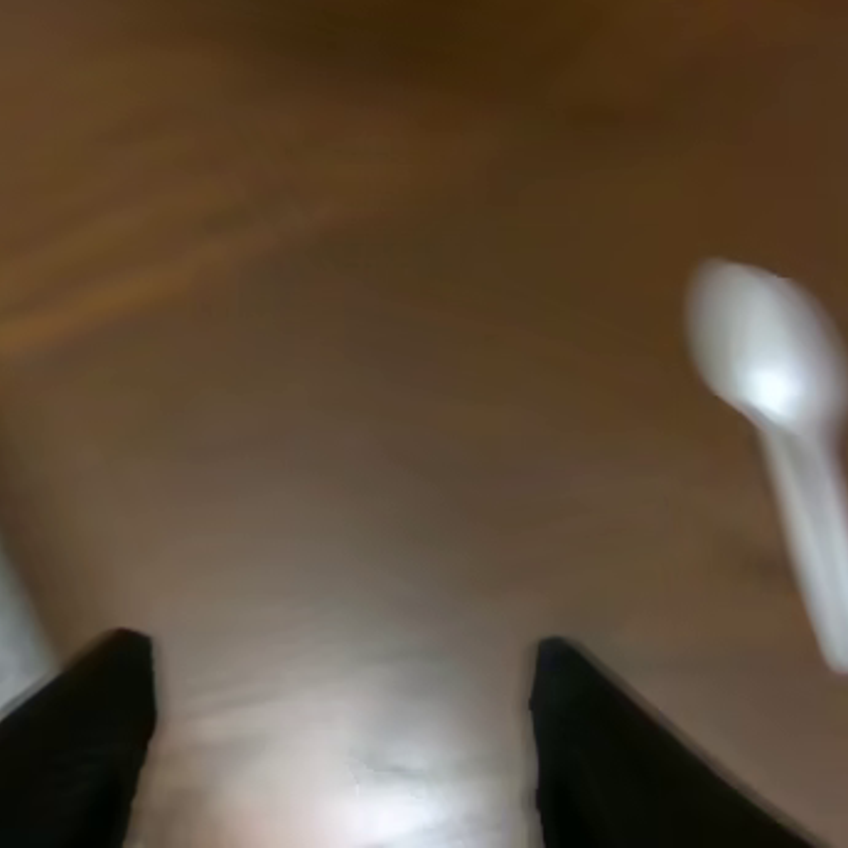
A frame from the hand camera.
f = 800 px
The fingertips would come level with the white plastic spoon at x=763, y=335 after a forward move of 22 cm.
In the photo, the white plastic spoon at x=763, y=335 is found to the right of the gripper.
